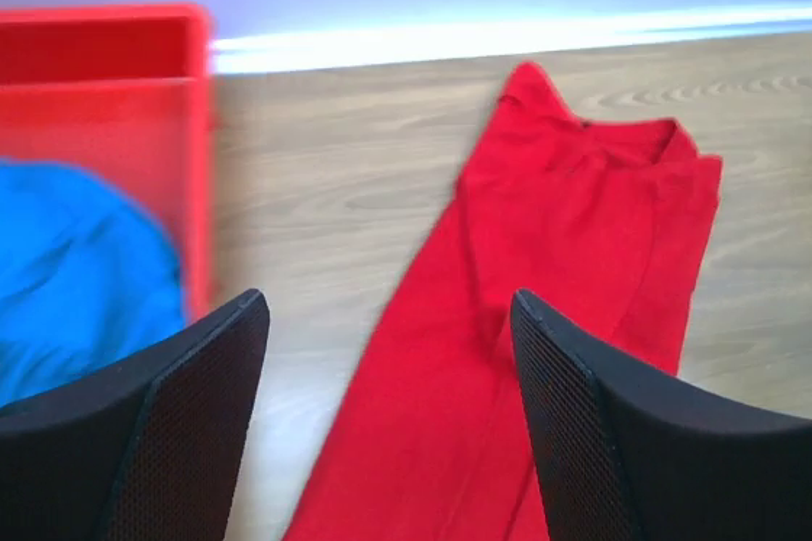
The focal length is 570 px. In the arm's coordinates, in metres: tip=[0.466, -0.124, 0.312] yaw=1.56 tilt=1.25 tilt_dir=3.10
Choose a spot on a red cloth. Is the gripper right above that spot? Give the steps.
Red cloth: pixel (590, 216)
Where the gripper would land: (366, 402)
Error right in the picture ≈ 0.186 m
Error up in the picture ≈ 0.151 m
Picture right, in the arm's axes = (cos(yaw), sin(yaw)) = (cos(1.56), sin(1.56)) = (0.011, 1.000)
Picture up, in the arm's axes = (-sin(yaw), cos(yaw)) = (-1.000, 0.011)
Move = error right × picture right + error up × picture up = 0.186 × (0.011, 1.000) + 0.151 × (-1.000, 0.011) = (-0.149, 0.188) m
Goal = tip + move = (0.466, -0.124) + (-0.149, 0.188) = (0.317, 0.064) m
Length of the move = √((-0.149)² + 0.188²) = 0.240 m
Lined up (within 0.02 m)? 0.240 ≥ 0.02, so no
